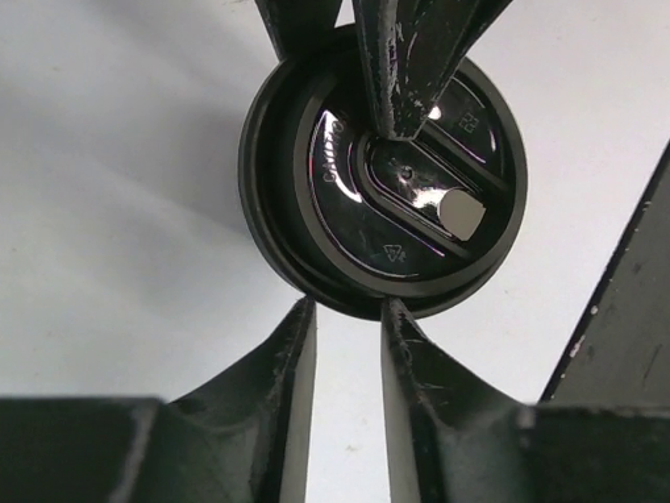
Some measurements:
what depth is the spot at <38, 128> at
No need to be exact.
21 centimetres.

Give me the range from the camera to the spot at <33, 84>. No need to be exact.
21 centimetres.

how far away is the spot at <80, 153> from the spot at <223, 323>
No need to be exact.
9 centimetres.

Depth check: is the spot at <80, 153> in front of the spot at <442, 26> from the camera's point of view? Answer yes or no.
No.

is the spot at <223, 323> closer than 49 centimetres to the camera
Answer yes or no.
Yes.

